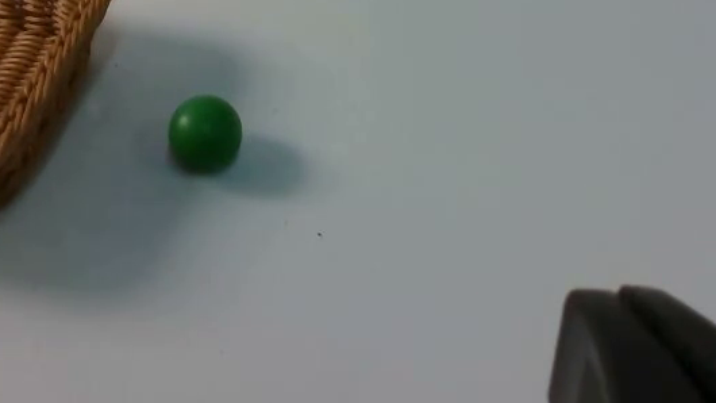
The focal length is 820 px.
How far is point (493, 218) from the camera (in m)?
0.47
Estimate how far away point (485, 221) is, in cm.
47.1
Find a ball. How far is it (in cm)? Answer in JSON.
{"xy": [207, 133], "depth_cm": 47.1}
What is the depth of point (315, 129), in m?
0.52
